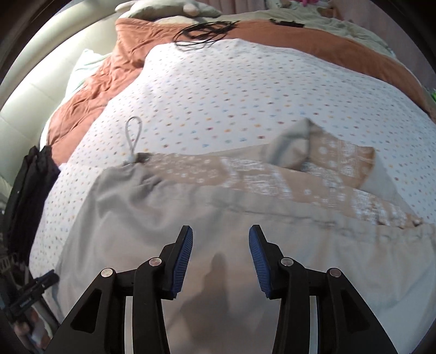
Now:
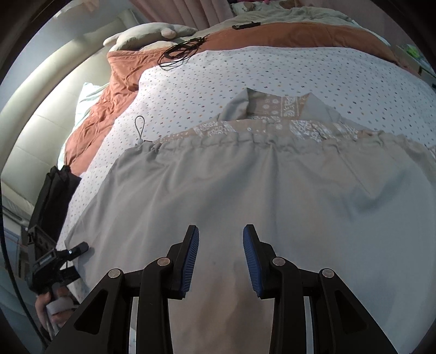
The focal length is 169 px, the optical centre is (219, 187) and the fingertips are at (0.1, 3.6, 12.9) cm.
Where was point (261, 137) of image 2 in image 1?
[322, 211]
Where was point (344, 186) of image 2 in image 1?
[384, 293]
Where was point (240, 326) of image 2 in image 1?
out of view
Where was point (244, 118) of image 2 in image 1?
[299, 166]
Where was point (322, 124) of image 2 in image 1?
[381, 203]
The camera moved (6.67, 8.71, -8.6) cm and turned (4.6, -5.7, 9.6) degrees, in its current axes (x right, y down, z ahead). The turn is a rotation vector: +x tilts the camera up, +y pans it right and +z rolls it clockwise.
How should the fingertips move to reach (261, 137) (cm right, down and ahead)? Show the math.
Match in image 1: (322, 211)
Lens distortion: too large to triangulate
Depth ≈ 23.6 cm
Right of the camera ≈ 6.2 cm
Down from the camera ≈ -7.5 cm
Offset = (right, down, depth) − fingertips = (6.2, -7.5, 23.6) − (0.1, 3.6, 12.9) = (6.1, -11.1, 10.7) cm
Between the fingers? no
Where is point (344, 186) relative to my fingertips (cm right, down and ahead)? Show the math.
Match in image 1: (384, 293)
Lens distortion: too large to triangulate
Depth ≈ 16.5 cm
Right of the camera ≈ 15.3 cm
Down from the camera ≈ -0.2 cm
Offset = (right, down, depth) − fingertips = (15.3, -0.2, 16.5) − (0.1, 3.6, 12.9) = (15.2, -3.8, 3.6) cm
Between the fingers? no
